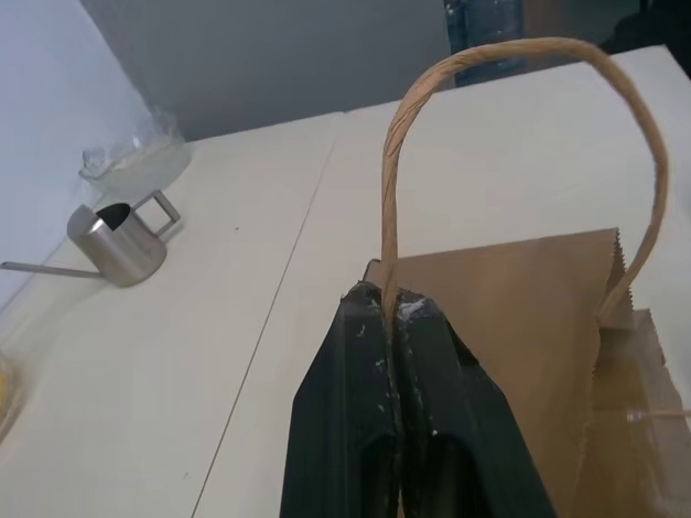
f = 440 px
the spot at pixel column 106, row 274 distance from lens	0.491m
the spot at pixel column 66, row 325 or the spot at pixel column 98, row 39 farther away	the spot at pixel column 98, row 39
the spot at pixel column 127, row 186/the spot at pixel column 310, row 397 farther from lens	the spot at pixel column 127, row 186
the spot at pixel column 276, row 313 z-depth	0.391m
lens-to-spot at pixel column 273, row 243 distance	0.468m
line length the spot at pixel column 276, row 313 to the spot at pixel column 273, row 243	0.103m
